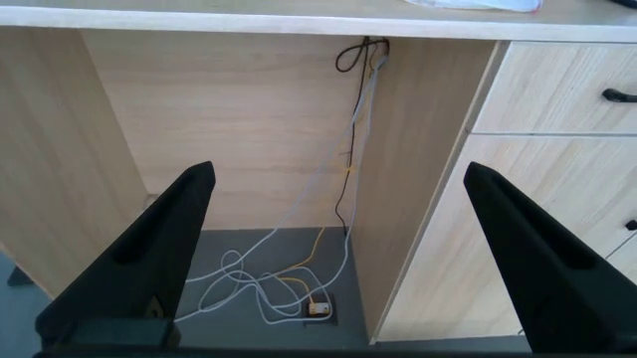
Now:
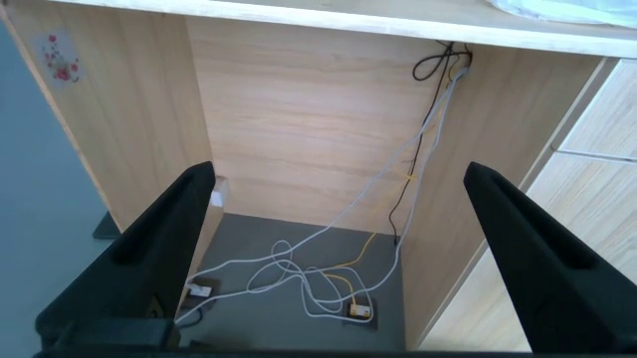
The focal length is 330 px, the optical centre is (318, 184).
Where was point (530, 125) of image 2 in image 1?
[445, 110]
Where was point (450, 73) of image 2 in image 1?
[371, 62]
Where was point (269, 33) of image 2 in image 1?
[178, 36]
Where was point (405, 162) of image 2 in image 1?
[342, 154]
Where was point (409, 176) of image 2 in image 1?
[348, 168]
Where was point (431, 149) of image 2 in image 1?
[365, 139]
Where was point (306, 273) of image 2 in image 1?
[259, 281]
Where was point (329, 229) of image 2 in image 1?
[278, 231]
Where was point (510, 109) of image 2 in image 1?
[427, 95]
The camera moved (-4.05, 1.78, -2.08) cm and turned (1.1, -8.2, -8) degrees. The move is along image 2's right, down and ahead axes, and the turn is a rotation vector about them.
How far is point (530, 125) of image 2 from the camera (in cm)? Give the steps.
Match in image 1: (445, 110)
Lens distortion: small
With the camera's turn undone = (445, 110) rotated by (-1.1, 8.2, 8) degrees = (512, 135)
Parallax in x = 512 - 530 = -18 px
Pixels from centre = 512 - 318 = 194 px
Depth = (focal length * move right - pixels from centre * move ahead) / parallax = (330 * (-4.05) - 194 * (-2.08)) / (-18) = (-1336.5 - (-403.52)) / (-18) = -932.98 / (-18) = 51.8 cm
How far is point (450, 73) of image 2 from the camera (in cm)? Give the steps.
Match in image 1: (371, 62)
Lens distortion: small
With the camera's turn undone = (371, 62) rotated by (-1.1, 8.2, 8) degrees = (437, 77)
Parallax in x = 437 - 450 = -13 px
Pixels from centre = 437 - 318 = 119 px
Depth = (focal length * move right - pixels from centre * move ahead) / parallax = (330 * (-4.05) - 119 * (-2.08)) / (-13) = (-1336.5 - (-247.52)) / (-13) = -1088.98 / (-13) = 83.8 cm
